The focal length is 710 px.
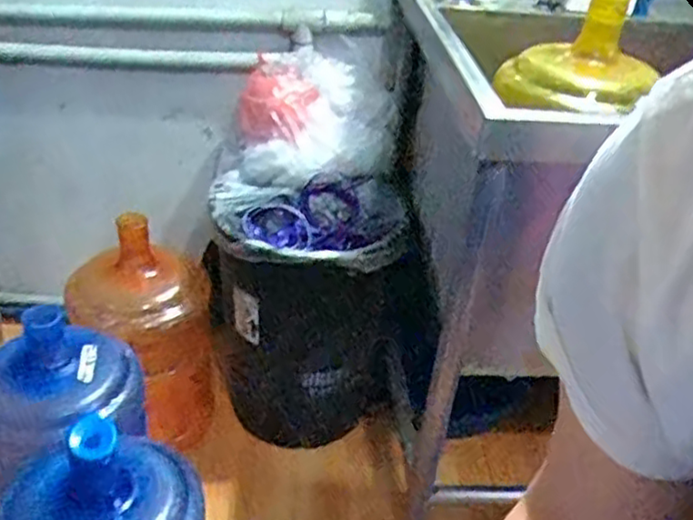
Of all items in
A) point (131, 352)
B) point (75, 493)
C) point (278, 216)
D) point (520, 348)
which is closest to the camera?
point (75, 493)

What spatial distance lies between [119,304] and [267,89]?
48.9 cm

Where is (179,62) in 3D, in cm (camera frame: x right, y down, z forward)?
(-33.6, -39.8, 142.3)

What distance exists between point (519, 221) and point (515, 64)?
304 mm

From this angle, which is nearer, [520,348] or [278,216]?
[520,348]

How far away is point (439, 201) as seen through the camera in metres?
1.24

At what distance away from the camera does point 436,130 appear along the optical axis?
1300mm

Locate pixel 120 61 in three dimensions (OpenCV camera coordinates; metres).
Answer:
(-0.430, -0.378, 1.346)

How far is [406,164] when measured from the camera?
4.281ft

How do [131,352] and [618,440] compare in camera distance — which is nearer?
[618,440]

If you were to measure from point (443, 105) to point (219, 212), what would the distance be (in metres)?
0.46

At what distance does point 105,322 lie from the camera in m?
1.19

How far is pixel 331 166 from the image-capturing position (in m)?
1.36

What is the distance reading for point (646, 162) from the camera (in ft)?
0.83

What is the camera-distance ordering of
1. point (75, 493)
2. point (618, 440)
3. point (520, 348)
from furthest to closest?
1. point (520, 348)
2. point (75, 493)
3. point (618, 440)

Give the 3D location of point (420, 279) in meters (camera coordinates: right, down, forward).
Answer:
(0.132, 0.035, 1.259)

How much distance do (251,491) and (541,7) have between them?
102.4 cm

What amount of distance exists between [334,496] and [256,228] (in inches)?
20.99

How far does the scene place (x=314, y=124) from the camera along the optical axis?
55.82 inches

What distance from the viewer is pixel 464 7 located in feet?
4.04

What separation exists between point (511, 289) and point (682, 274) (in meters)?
0.71

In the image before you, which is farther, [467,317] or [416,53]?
[416,53]

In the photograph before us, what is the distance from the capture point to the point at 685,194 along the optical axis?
244mm
